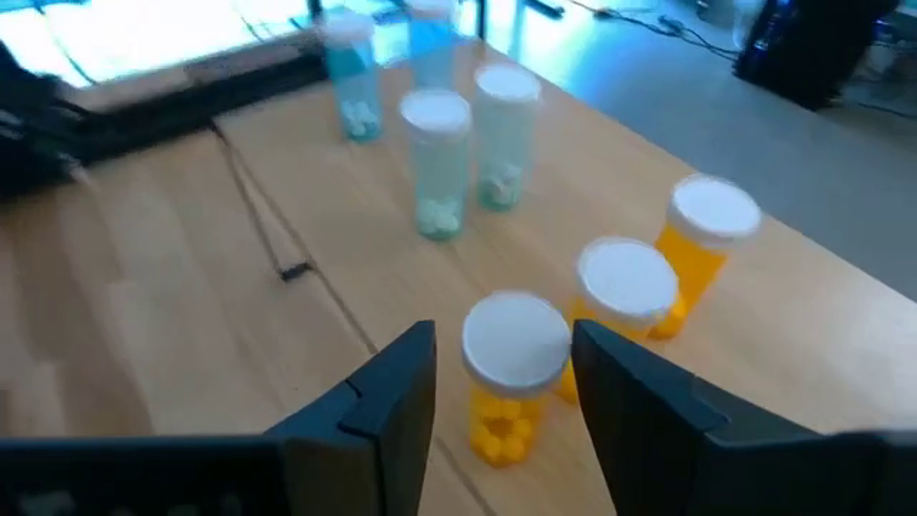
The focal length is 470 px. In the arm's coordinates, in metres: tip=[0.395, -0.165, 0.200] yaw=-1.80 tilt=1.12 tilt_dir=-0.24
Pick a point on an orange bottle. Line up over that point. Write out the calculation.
Orange bottle: at (515, 376)
Going straight down, the gripper lands at: (512, 344)
Error right in the image ≈ 0.000 m
Error up in the image ≈ -0.008 m
Image right, in the arm's axes = (cos(yaw), sin(yaw)) = (cos(-1.80), sin(-1.80)) = (-0.227, -0.974)
Image up, in the arm's axes = (-sin(yaw), cos(yaw)) = (0.974, -0.227)
Move = error right × image right + error up × image up = 0.000 × (-0.227, -0.974) + (-0.008) × (0.974, -0.227) = (-0.008, 0.002) m
New position = tip + move = (0.395, -0.165) + (-0.008, 0.002) = (0.387, -0.163) m
Distance to move = √((-0.008)² + 0.002²) = 0.008 m
Lined up to begin with (within 0.02 m)? 0.008 < 0.02, so yes
